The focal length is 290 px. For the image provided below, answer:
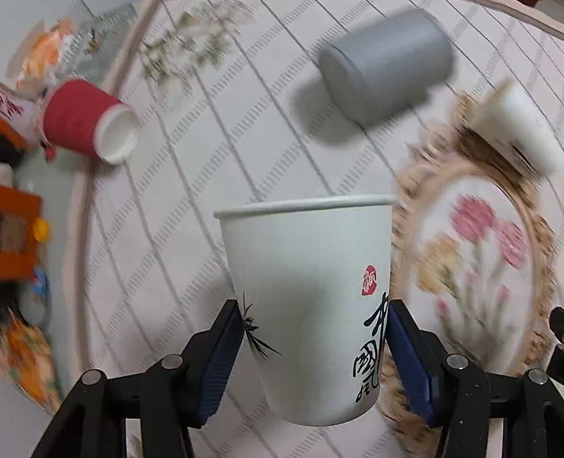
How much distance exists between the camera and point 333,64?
20.0 centimetres

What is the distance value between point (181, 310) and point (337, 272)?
0.217 meters

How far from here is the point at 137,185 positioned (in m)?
0.280

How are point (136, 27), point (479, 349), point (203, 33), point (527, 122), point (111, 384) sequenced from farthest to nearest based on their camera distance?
point (136, 27)
point (203, 33)
point (479, 349)
point (527, 122)
point (111, 384)

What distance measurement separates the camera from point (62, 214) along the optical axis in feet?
0.983

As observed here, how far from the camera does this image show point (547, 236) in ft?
0.693

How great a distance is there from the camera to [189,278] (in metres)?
0.259

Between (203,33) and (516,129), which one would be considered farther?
(203,33)

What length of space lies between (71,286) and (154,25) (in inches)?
14.32

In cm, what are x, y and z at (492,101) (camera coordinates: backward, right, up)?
(-18.8, 18.1, 11.3)

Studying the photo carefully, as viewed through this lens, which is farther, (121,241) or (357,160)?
(121,241)

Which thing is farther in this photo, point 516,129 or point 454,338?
point 454,338

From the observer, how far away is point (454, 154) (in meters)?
0.237

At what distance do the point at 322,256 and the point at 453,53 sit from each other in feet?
0.740

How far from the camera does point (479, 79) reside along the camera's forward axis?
24.1 centimetres

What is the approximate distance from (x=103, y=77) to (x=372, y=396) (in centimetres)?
45.4

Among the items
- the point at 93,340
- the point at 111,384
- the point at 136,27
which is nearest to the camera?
the point at 111,384

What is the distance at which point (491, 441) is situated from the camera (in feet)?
0.628

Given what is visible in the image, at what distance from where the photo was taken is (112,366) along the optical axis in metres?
0.262

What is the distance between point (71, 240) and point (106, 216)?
6.8 centimetres

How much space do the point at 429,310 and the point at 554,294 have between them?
0.159m

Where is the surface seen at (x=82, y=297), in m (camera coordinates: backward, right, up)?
(-0.277, -0.236, -0.079)

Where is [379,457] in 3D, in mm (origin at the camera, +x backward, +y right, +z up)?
(-211, 89, -227)
